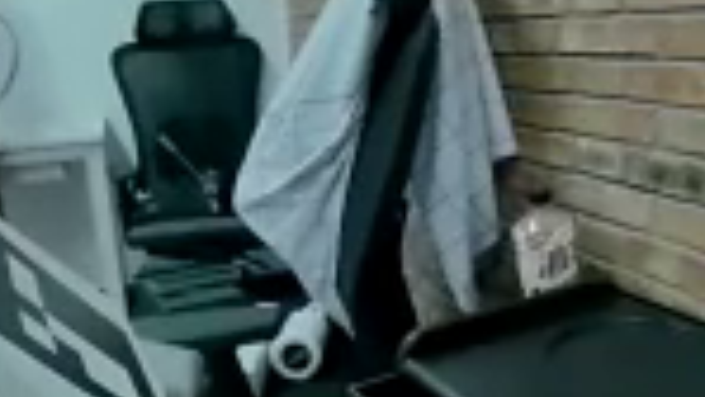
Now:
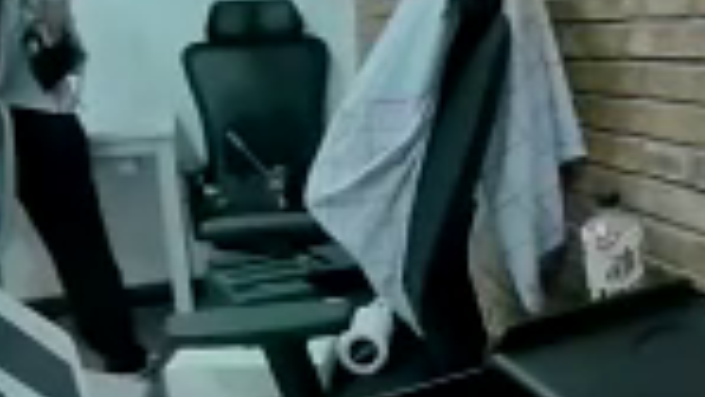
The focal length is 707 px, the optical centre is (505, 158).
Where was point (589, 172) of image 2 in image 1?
[521, 169]
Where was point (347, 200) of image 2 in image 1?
[278, 203]
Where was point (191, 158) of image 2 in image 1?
[122, 162]
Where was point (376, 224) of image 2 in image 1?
[307, 226]
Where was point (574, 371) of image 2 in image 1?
[488, 376]
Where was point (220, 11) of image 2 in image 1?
[149, 12]
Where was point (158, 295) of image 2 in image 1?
hidden
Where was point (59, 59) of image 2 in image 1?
out of view
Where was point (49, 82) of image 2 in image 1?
out of view
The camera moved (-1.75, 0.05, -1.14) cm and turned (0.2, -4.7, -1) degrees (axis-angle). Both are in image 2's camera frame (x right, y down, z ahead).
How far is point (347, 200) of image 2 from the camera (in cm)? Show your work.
In image 1: (278, 203)
Lens distortion: small
Corrected for the turn = (278, 203) rotated by (-0.2, 4.7, 1) degrees = (340, 201)
Shift in x = 340 - 347 = -7 px, too small to triangulate
Depth by eye: about 123.4 cm
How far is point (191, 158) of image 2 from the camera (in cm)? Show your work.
In image 1: (122, 162)
Lens distortion: too large to triangulate
Depth by eye: about 231.3 cm
